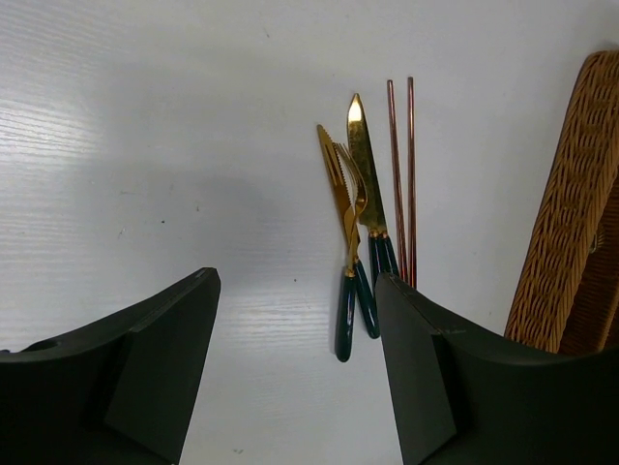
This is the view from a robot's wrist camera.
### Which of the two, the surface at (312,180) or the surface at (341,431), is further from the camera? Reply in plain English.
The surface at (341,431) is further away.

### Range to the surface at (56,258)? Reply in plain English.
Somewhere near 9.0 in.

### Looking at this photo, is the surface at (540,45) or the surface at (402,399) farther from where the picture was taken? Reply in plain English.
The surface at (540,45) is more distant.

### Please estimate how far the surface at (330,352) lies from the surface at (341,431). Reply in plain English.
Somewhere around 3.7 in.

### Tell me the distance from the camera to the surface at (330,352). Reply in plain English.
About 13.5 in.

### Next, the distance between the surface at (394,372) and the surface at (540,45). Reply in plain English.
Roughly 15.4 in.

